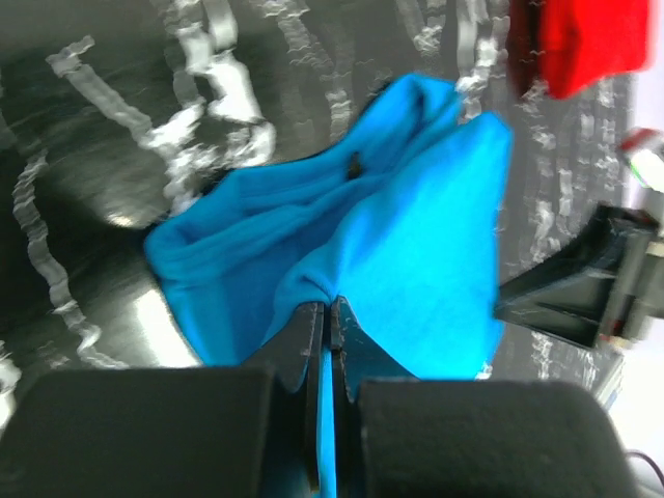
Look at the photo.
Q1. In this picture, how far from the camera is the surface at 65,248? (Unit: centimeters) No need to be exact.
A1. 15 cm.

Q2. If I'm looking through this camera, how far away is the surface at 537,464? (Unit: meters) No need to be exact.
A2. 0.03 m.

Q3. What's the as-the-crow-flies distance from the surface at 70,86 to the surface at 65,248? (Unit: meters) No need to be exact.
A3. 0.06 m.

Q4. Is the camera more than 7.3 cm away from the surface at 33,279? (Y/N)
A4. Y.

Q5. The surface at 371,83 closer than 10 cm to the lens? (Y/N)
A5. N.

